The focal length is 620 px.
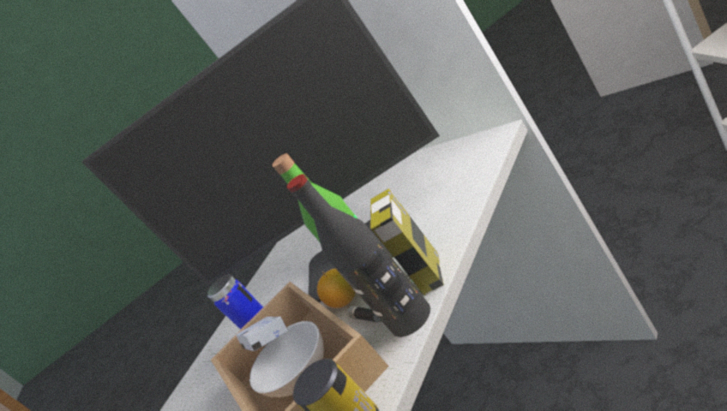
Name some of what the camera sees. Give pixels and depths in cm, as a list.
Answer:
- bottle [363,263]: 89.1 cm
- monitor [255,118]: 109.5 cm
- battery [363,314]: 104.0 cm
- box [405,241]: 95.5 cm

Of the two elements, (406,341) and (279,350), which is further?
(279,350)

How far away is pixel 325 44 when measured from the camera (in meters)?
1.044

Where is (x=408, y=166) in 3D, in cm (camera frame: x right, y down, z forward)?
(10.3, -8.9, 141.3)

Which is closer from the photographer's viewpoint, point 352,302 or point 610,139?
point 352,302

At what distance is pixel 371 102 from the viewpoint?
1.097 metres

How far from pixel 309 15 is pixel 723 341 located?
1203 millimetres

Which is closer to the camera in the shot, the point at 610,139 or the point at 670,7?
the point at 670,7

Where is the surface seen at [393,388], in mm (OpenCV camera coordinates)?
(43, 264, 889)

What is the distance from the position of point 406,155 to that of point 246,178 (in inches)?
11.85

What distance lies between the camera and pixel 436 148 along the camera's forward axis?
1.396 m

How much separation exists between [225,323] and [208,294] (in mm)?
226

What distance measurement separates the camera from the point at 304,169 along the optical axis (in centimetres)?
114.7

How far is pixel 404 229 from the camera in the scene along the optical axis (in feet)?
3.149

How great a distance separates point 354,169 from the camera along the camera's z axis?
3.786 feet

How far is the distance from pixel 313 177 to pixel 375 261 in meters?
0.311

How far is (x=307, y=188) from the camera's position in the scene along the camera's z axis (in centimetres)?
85.7

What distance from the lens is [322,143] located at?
44.33 inches
